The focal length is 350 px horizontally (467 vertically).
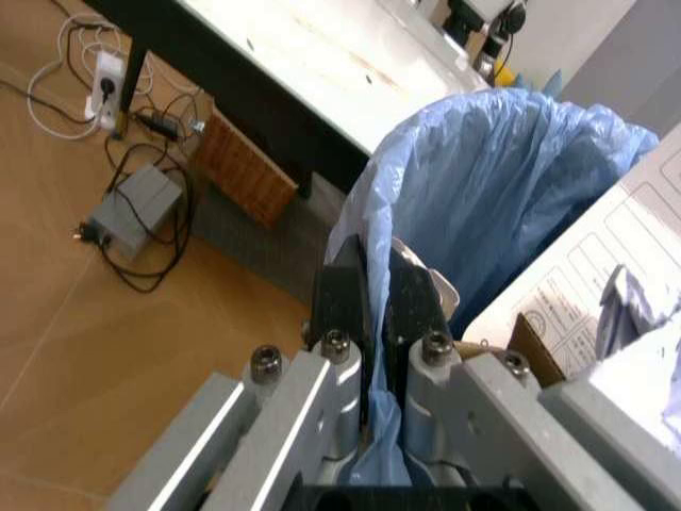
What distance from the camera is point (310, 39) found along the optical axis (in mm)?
335

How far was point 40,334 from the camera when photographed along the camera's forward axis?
73.9cm

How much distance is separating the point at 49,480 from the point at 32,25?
1115 mm

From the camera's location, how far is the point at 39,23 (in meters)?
1.149

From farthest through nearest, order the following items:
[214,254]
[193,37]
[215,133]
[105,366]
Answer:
[214,254]
[215,133]
[105,366]
[193,37]

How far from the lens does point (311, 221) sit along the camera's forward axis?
1299mm

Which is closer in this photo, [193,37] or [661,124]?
[193,37]

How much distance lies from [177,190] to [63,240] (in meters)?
0.314

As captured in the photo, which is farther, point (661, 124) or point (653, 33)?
point (653, 33)

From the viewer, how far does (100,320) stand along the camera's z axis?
2.688 ft

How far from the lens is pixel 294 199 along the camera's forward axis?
51.13 inches

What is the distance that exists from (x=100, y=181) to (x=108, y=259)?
0.217 m

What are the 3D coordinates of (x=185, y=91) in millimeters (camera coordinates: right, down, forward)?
(-623, -501, 1397)

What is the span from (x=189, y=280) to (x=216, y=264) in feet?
0.334

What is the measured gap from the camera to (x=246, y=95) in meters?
0.268

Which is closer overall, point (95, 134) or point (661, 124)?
point (95, 134)

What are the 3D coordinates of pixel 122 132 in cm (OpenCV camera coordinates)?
(-69.0, -29.3, 109.3)

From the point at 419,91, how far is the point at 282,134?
0.274 meters

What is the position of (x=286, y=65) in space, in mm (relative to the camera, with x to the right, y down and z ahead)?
(-42, -116, 279)

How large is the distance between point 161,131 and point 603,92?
1901mm

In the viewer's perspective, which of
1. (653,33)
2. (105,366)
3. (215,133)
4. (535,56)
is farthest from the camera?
(535,56)

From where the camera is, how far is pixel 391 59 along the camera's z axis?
1.563 feet

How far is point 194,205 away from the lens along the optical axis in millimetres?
1141
